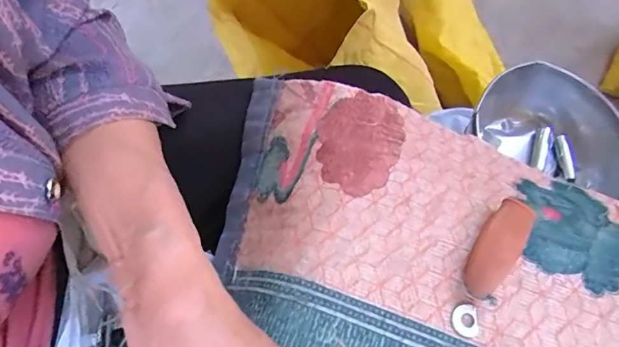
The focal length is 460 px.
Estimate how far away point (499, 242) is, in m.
0.27
